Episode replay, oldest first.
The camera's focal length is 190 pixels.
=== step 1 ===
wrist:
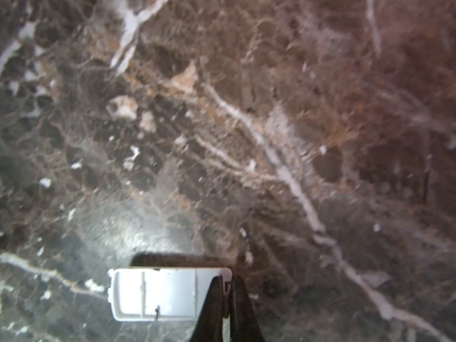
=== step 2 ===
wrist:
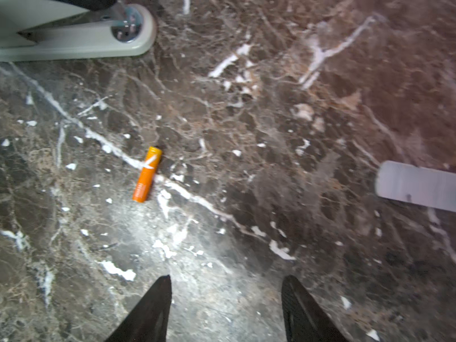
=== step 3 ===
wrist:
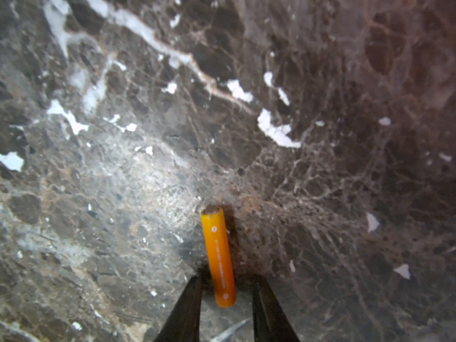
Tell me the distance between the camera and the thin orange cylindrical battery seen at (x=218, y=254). 8.4 centimeters
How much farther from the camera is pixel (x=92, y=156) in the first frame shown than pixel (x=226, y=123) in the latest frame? 2.1 centimeters
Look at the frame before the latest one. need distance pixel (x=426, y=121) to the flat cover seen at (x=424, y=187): 4.5 centimeters
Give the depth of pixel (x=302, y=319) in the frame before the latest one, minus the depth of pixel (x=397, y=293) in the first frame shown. -3.0 centimeters
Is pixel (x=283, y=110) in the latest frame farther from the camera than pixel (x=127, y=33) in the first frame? no
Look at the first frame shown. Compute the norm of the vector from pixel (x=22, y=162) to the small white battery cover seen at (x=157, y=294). 10.2 centimeters
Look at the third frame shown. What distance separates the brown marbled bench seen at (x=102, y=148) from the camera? 8.8 centimeters
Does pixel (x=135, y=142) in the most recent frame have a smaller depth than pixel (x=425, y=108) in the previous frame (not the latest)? yes
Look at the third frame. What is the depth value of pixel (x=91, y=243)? 9.6 centimeters
